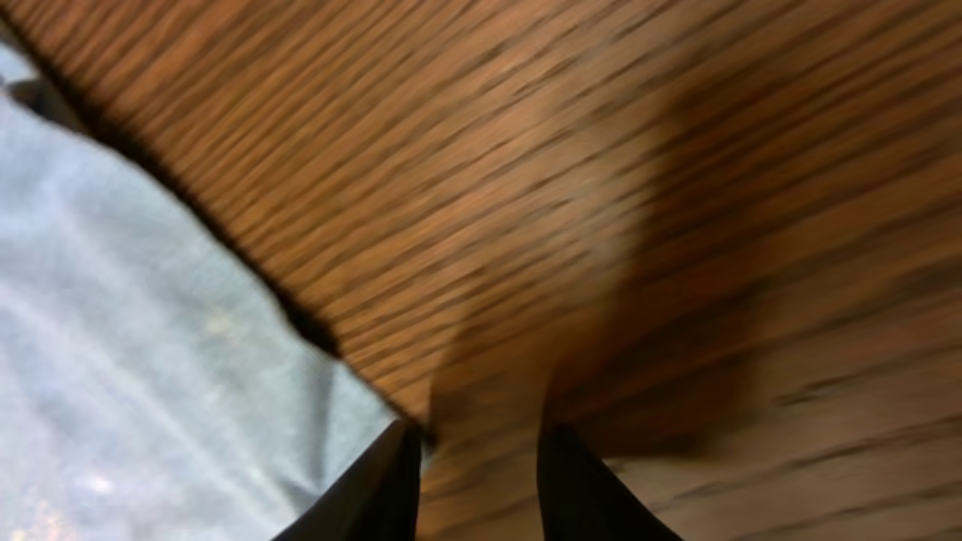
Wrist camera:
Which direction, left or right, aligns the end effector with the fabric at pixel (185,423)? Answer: Left.
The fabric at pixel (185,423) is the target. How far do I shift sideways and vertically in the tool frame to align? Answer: Left 0.082 m, then down 0.025 m.
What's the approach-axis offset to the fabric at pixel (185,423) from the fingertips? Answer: 0.033 m.
